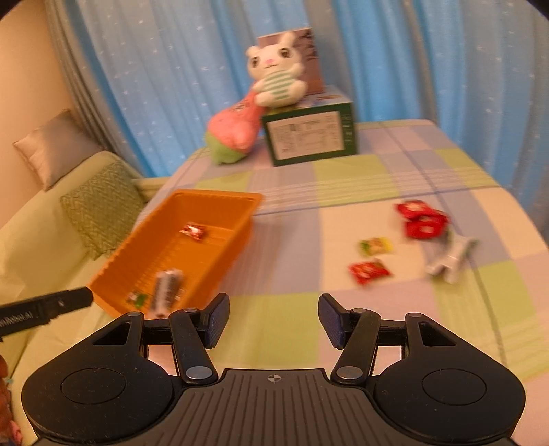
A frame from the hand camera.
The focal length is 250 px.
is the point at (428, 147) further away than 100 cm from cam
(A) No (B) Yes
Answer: (A) No
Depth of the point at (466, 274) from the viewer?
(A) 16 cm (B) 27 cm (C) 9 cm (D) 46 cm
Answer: (B) 27 cm
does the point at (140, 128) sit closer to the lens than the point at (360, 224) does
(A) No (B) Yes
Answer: (A) No
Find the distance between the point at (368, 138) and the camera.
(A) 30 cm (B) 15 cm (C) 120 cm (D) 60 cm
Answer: (D) 60 cm
